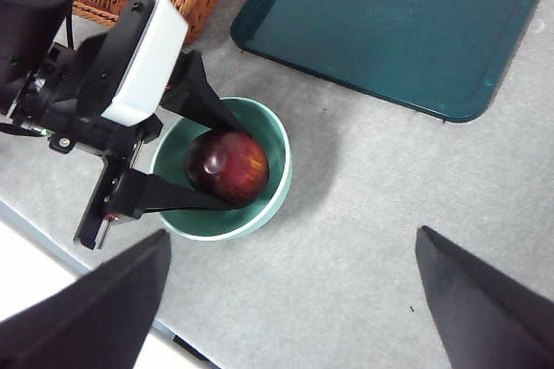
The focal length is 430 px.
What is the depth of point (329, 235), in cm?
34.7
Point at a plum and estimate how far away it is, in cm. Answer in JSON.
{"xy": [229, 166], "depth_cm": 31.7}
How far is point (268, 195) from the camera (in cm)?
35.5
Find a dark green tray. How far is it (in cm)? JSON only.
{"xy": [401, 24], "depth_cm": 40.7}
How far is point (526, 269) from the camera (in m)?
0.299
